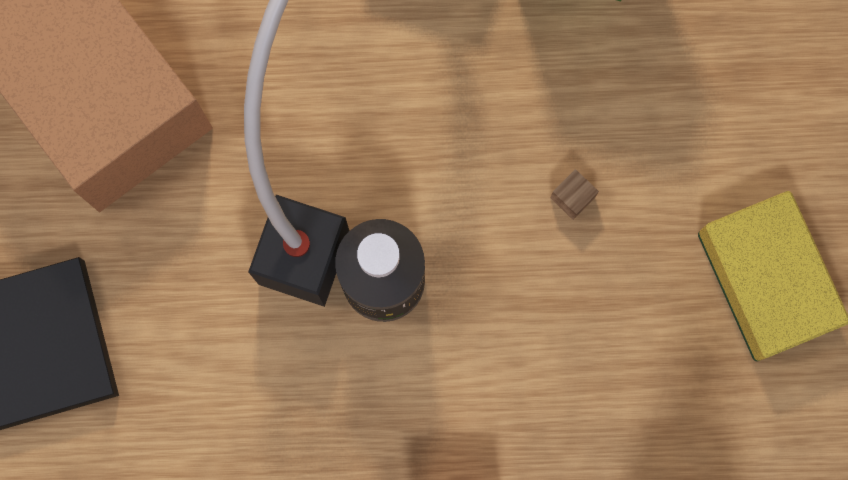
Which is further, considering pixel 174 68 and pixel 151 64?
pixel 174 68

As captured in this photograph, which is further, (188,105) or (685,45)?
(685,45)

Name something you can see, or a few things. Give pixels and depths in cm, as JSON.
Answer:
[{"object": "bottle", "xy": [381, 269], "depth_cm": 105.3}]

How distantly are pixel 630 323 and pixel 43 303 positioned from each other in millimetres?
467

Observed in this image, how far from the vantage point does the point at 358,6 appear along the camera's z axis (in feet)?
4.029

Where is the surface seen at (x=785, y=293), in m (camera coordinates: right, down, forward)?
(0.281, 0.042, 1.148)

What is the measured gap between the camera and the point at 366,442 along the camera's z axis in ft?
3.832

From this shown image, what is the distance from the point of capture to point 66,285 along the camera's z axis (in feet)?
3.831

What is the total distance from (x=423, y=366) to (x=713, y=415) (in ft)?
0.766

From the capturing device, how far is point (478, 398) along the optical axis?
117.4cm

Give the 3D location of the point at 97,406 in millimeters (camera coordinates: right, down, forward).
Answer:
(-260, 132, 1173)

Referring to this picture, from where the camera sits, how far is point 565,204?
1.175 meters

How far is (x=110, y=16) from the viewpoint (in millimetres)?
1132

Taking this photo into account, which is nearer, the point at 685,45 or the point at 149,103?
the point at 149,103

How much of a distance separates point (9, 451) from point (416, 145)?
0.406m

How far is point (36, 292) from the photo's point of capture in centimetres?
116.7

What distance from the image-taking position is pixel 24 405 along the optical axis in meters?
1.152

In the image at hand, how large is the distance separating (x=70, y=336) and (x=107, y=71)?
0.692ft
